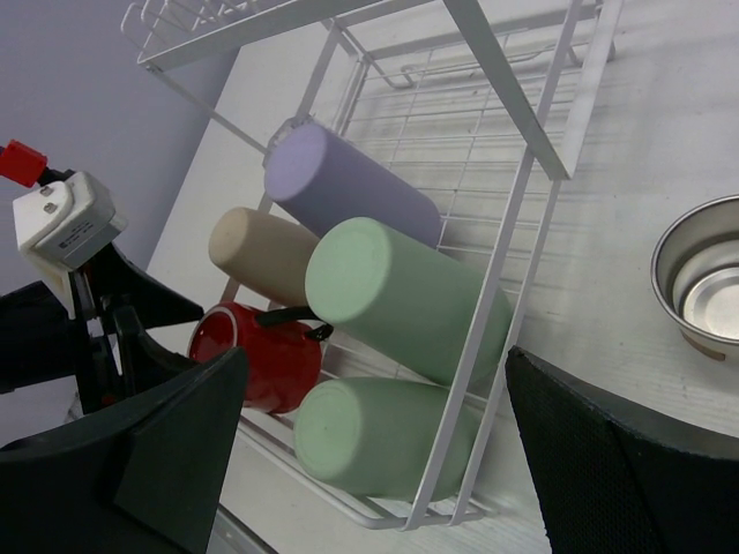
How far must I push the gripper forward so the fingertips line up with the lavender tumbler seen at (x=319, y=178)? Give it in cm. 15.3 cm.
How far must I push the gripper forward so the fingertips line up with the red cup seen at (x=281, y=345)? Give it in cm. 11.5 cm.
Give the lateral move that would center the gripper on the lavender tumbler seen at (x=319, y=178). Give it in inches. 1.4 in left.
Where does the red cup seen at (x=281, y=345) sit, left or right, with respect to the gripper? Left.
